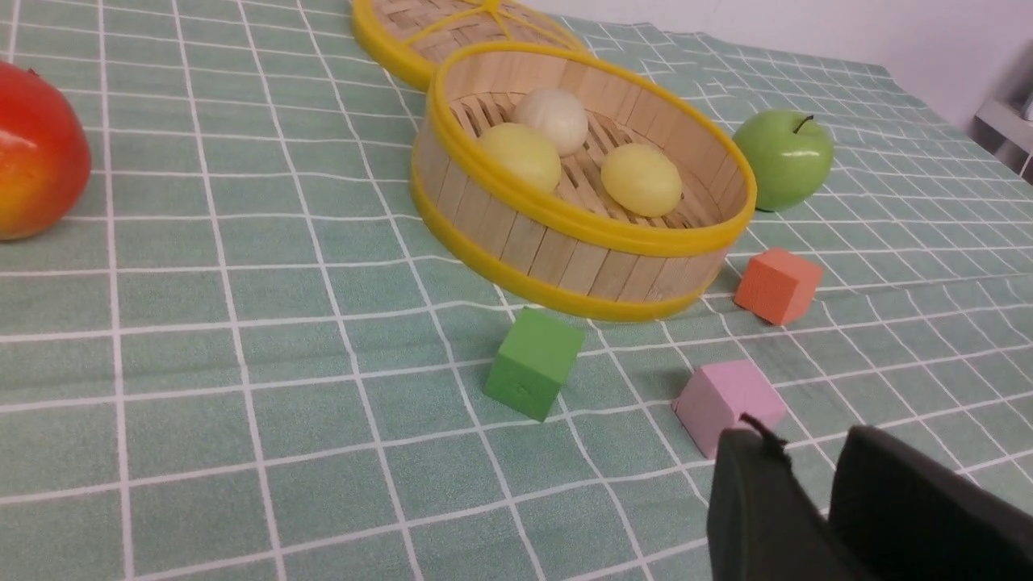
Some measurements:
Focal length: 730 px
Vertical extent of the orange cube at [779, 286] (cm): 4.4
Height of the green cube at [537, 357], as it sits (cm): 3.5
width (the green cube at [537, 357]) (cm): 3.4
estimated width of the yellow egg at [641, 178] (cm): 5.5
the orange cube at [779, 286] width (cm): 4.4
